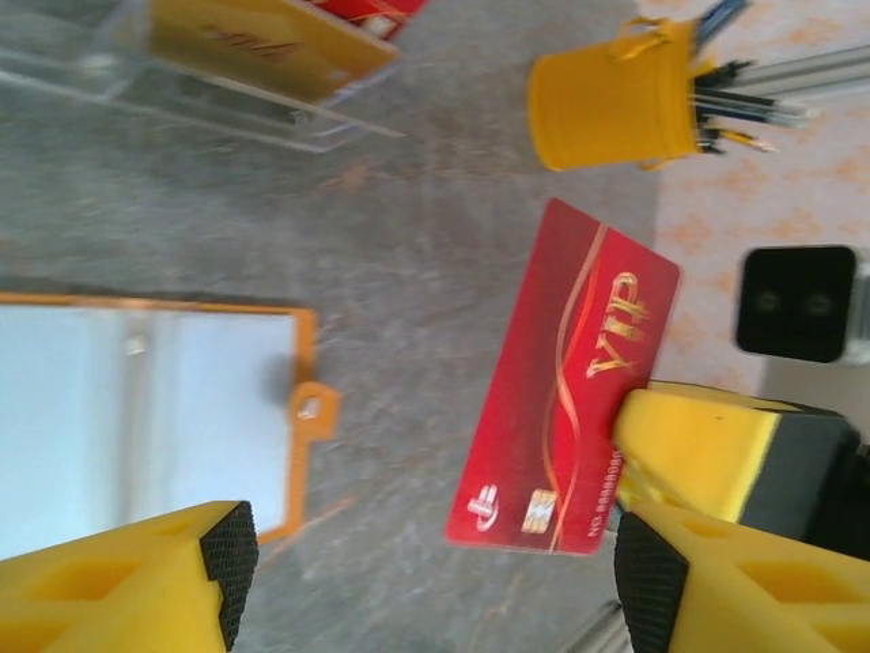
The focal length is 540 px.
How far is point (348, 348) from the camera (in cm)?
27.5
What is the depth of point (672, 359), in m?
0.727
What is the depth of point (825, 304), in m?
0.185
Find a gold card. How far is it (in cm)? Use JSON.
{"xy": [279, 46], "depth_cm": 19.1}
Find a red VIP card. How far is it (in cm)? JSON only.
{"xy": [596, 293], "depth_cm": 13.5}
